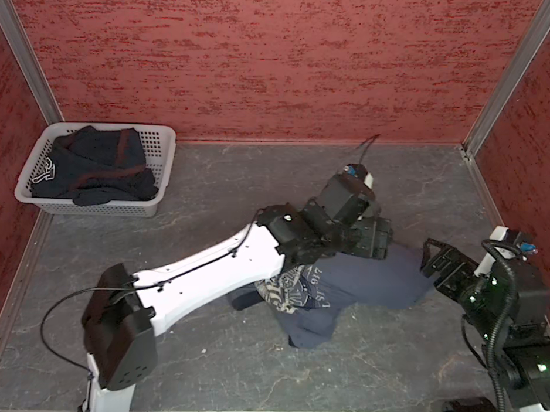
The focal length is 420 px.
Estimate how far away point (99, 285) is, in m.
0.489
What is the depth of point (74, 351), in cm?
86.1
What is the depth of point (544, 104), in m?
0.988
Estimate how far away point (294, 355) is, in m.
0.859
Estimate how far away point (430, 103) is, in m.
1.168
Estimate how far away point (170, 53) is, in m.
1.034
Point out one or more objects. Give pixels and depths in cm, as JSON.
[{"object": "dark navy maroon-trimmed tank top", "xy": [90, 166], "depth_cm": 107.5}, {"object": "white plastic laundry basket", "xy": [90, 168], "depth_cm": 107.0}]
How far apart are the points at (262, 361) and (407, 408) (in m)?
0.286
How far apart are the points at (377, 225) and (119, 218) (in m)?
0.653
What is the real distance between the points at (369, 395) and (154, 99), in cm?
87.2
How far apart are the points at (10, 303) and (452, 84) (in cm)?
121.9
